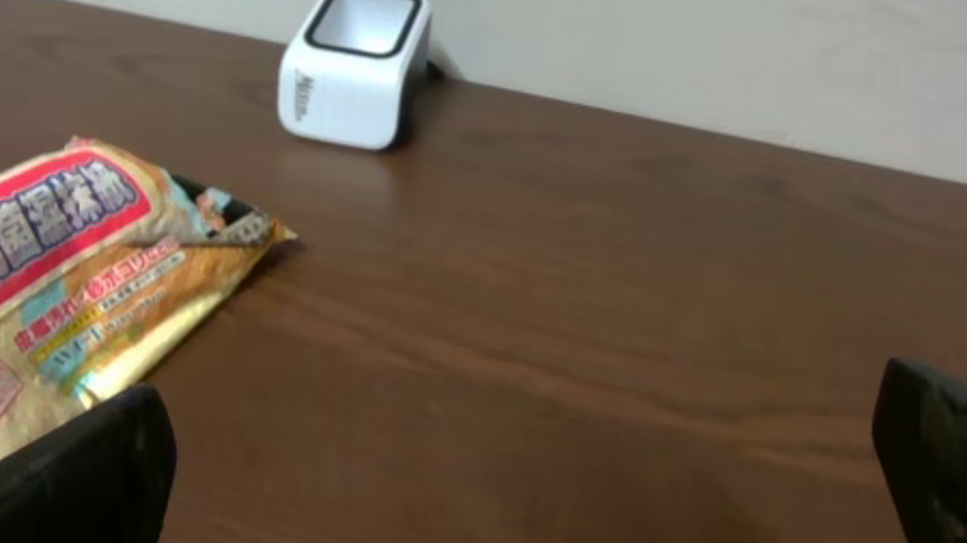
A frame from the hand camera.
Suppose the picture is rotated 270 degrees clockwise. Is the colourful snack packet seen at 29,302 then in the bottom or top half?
bottom
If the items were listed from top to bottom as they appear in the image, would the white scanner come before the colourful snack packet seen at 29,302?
yes
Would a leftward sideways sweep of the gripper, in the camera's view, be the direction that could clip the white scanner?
yes
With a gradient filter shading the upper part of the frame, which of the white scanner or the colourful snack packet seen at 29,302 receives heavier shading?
the white scanner
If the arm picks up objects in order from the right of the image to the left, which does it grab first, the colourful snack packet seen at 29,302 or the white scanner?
the white scanner
